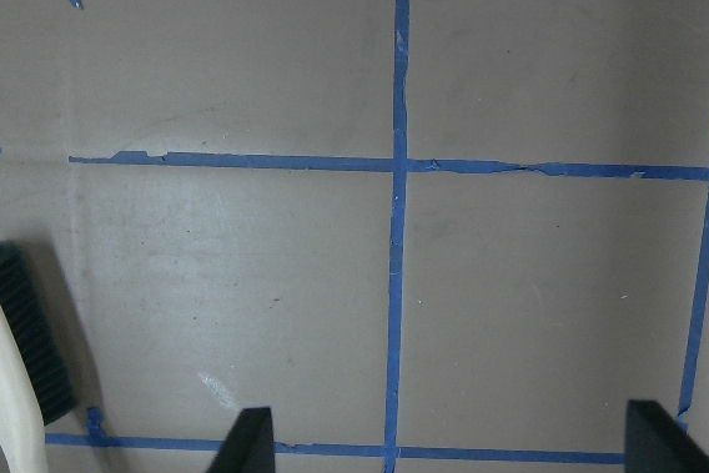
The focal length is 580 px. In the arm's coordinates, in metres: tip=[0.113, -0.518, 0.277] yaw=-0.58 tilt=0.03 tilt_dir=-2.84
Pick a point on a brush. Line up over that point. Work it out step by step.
Brush: pixel (38, 396)
Spot straight below the gripper: (426, 232)
Error right in the picture ≈ -0.304 m
Error up in the picture ≈ -0.120 m
Picture right, in the arm's axes = (cos(yaw), sin(yaw)) = (cos(-0.58), sin(-0.58)) = (0.836, -0.548)
Picture up, in the arm's axes = (-sin(yaw), cos(yaw)) = (0.548, 0.836)
Move = error right × picture right + error up × picture up = -0.304 × (0.836, -0.548) + (-0.120) × (0.548, 0.836) = (-0.320, 0.066) m
New position = tip + move = (0.113, -0.518) + (-0.320, 0.066) = (-0.207, -0.452) m
Length of the move = √((-0.320)² + 0.066²) = 0.327 m
Lined up already (within 0.02 m)? 0.327 ≥ 0.02, so no
